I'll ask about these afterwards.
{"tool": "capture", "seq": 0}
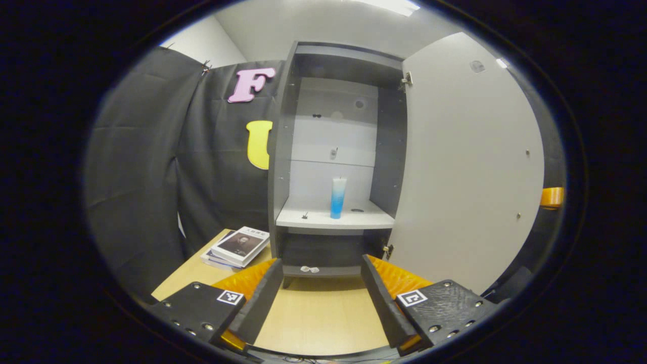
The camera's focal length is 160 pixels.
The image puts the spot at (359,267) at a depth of 0.484 m.
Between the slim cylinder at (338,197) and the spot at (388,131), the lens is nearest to the slim cylinder at (338,197).
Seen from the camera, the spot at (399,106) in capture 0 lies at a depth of 0.447 m.
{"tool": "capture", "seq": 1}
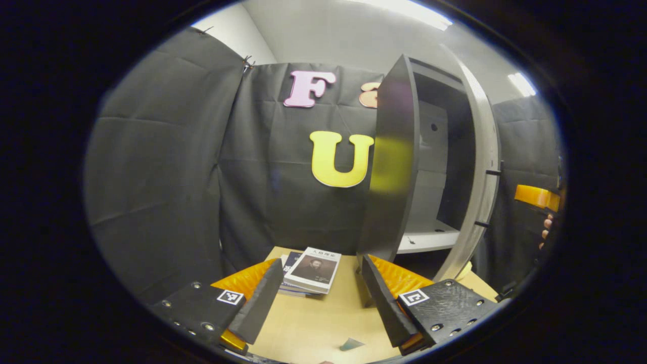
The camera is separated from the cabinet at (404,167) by 0.356 m.
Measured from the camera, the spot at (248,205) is 0.824 m away.
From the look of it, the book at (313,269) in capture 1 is 0.551 m from the camera.
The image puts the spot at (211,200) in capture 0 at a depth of 0.830 m.
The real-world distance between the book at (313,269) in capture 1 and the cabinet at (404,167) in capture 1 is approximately 0.523 m.
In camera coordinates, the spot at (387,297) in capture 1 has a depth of 0.071 m.
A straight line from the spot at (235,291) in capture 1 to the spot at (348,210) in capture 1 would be 0.781 m long.
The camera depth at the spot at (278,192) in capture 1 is 0.820 m.
